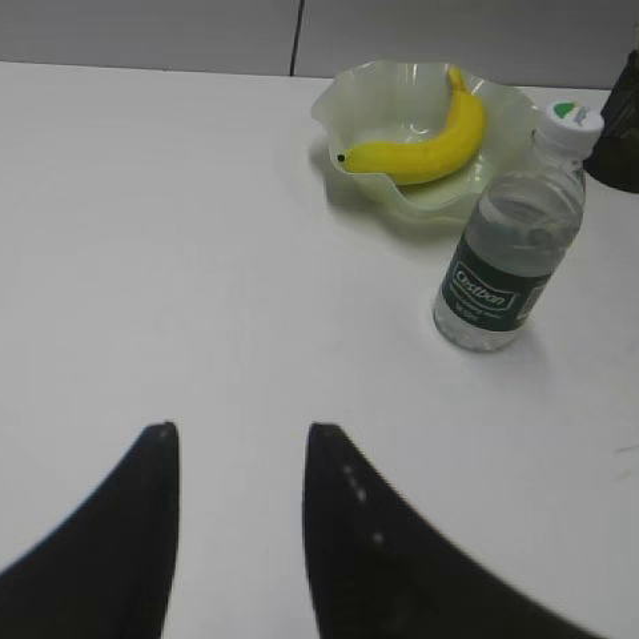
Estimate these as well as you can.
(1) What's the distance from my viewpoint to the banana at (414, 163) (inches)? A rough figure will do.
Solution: 22 inches.
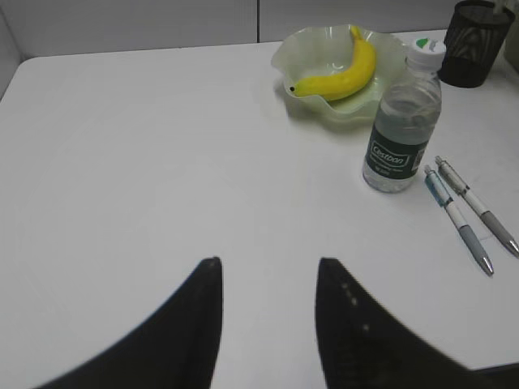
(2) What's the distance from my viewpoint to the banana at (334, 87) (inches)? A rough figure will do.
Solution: 22 inches.
